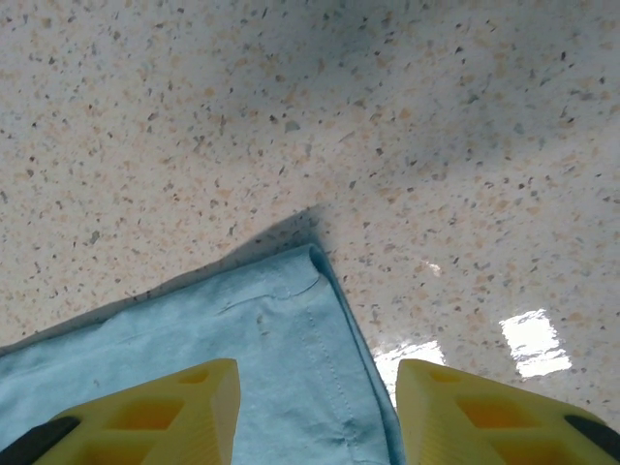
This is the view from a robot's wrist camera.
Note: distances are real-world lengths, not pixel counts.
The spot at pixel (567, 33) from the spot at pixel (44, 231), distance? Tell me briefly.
Just about 21.3 centimetres.
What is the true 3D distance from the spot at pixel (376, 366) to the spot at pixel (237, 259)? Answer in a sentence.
It's about 7.2 centimetres.
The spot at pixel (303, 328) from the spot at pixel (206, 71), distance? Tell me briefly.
Somewhere around 10.5 centimetres.
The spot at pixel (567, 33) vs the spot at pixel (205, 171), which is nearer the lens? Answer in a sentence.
The spot at pixel (567, 33) is nearer.
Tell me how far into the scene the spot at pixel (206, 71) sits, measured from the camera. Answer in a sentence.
Its depth is about 13.4 centimetres.
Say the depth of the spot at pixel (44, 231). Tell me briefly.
17.0 centimetres from the camera.
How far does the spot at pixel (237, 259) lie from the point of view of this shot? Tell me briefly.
Somewhere near 15.4 centimetres.
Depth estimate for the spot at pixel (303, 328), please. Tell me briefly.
Around 15.6 centimetres.
